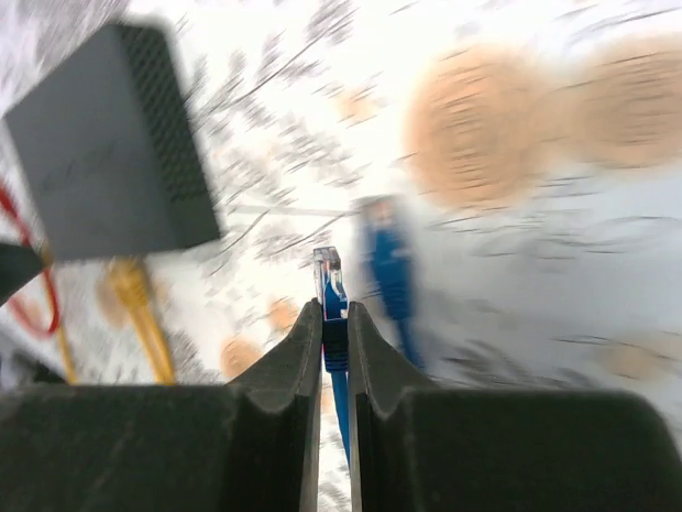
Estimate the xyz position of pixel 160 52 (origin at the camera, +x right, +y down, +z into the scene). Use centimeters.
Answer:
(-8.0, -8.9, 18.9)

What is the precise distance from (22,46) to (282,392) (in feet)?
1.073

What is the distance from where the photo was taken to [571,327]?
126 mm

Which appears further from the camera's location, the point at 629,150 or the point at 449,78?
the point at 449,78

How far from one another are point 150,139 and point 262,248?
67mm

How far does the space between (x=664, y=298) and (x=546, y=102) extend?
2.34 inches

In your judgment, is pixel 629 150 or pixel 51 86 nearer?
pixel 629 150

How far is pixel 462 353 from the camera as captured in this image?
0.151 m

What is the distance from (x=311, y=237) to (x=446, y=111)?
0.074 metres

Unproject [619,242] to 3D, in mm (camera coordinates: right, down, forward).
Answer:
(74, -3, 113)

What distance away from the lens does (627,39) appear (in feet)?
0.329

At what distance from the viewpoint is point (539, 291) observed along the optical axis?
0.129m

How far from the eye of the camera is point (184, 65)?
19.3 centimetres

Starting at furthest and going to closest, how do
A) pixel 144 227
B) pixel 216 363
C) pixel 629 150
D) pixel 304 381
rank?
pixel 216 363
pixel 144 227
pixel 629 150
pixel 304 381

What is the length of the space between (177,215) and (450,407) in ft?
0.589

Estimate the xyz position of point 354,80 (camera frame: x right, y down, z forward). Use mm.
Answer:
(5, -59, 145)

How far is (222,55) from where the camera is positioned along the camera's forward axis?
0.177 m

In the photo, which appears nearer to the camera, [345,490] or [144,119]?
[144,119]

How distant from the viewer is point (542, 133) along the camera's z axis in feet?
0.382

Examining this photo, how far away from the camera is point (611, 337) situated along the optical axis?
12.1 cm

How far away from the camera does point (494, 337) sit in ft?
0.465

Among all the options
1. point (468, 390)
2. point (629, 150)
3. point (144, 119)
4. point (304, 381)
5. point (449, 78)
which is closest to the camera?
point (468, 390)
